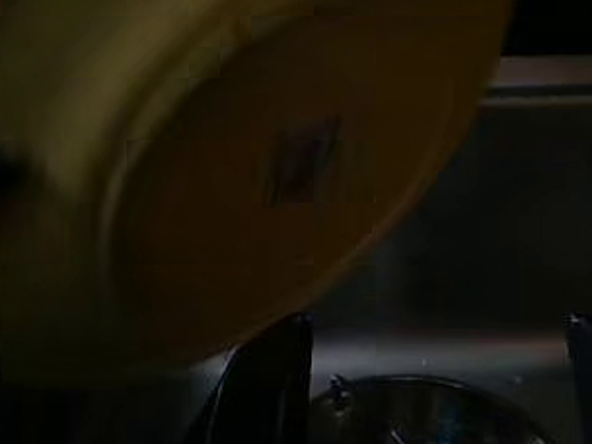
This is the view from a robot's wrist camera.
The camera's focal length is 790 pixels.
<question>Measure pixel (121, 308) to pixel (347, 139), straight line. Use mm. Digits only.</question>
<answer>89</answer>
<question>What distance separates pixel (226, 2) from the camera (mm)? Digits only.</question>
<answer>184</answer>
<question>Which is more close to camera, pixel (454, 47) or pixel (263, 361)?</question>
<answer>pixel (263, 361)</answer>
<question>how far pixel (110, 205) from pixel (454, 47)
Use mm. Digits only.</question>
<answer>129</answer>
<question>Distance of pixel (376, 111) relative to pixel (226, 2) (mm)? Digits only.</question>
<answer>90</answer>
